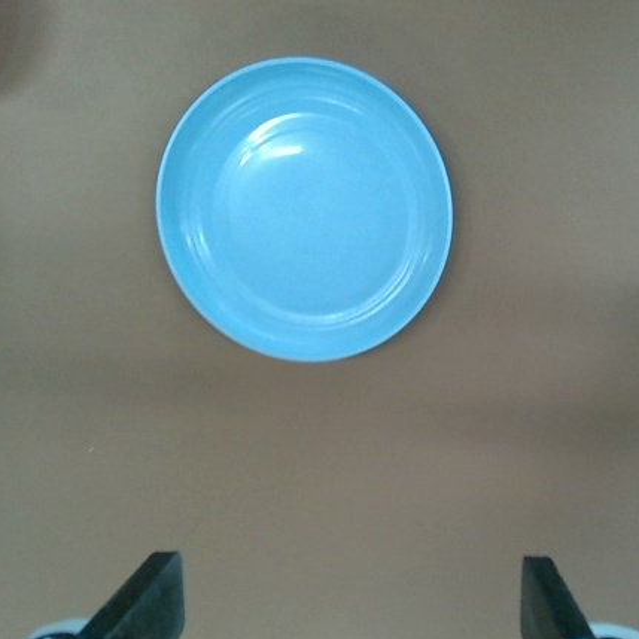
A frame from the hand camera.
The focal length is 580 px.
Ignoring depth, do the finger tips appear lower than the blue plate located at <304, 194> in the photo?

Yes.

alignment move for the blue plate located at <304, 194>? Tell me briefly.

Shift 5.0 cm to the left and 14.7 cm up.

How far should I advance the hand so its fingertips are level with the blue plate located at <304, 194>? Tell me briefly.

That'd be 25.8 cm.

